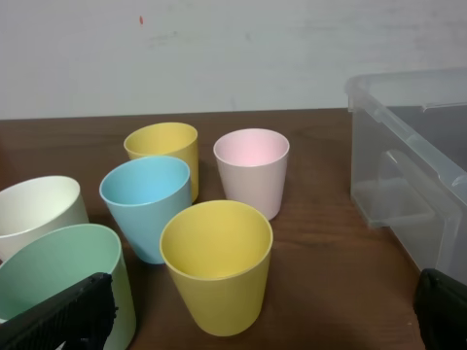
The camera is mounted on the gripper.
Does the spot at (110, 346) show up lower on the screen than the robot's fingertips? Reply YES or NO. YES.
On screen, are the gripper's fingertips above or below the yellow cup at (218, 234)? Below.
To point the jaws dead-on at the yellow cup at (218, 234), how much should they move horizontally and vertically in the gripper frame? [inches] Left: 1.2 in; down: 3.2 in.
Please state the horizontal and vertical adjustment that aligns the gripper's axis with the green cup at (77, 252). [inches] Left: 5.3 in; down: 3.2 in.
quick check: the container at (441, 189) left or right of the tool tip Right.
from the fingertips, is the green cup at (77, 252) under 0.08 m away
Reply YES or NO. NO.
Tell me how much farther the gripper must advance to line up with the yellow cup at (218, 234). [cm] 13.5 cm.
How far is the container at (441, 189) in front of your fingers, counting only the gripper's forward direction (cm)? 9.6 cm.
